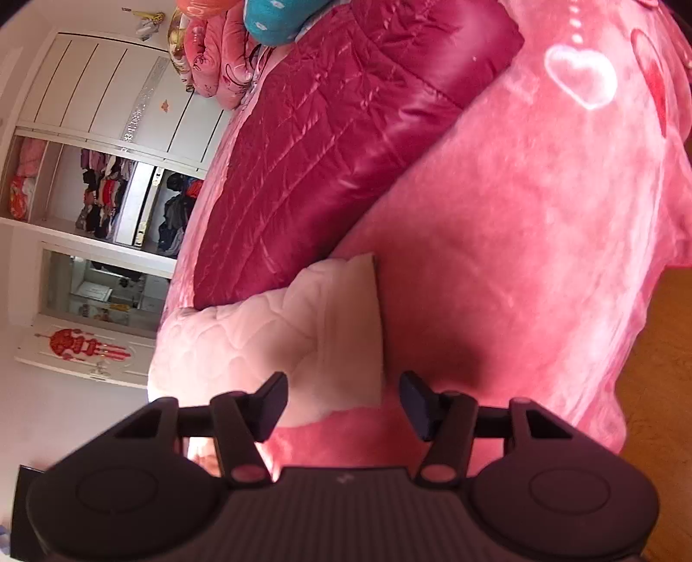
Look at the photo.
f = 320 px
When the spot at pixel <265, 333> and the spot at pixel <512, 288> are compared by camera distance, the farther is the spot at pixel <265, 333>.
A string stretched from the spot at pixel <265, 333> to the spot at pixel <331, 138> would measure 133 mm.
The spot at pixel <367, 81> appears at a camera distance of 154 mm.
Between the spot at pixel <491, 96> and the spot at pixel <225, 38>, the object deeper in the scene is the spot at pixel <225, 38>.
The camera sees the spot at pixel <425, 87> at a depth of 130 mm.
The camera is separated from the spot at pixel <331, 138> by 178 mm.
